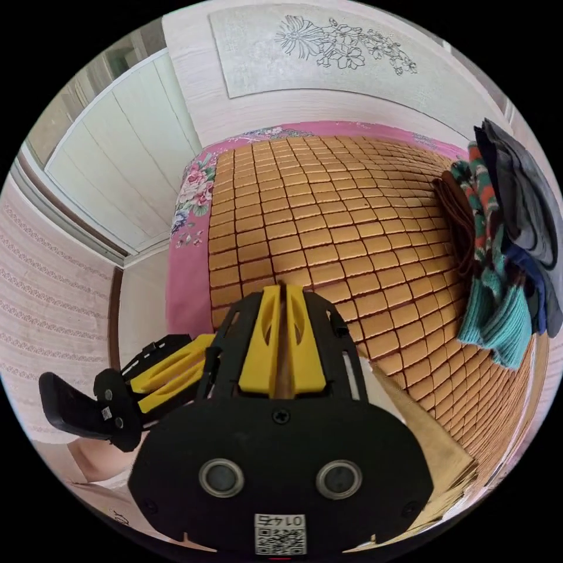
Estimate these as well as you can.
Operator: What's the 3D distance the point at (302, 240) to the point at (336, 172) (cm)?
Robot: 17.3 centimeters
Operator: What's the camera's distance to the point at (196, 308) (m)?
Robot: 0.200 meters
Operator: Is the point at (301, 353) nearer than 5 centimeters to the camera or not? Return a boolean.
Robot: false
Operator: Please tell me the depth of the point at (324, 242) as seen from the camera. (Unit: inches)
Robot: 8.0 inches
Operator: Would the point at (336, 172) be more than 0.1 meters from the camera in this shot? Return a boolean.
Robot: true
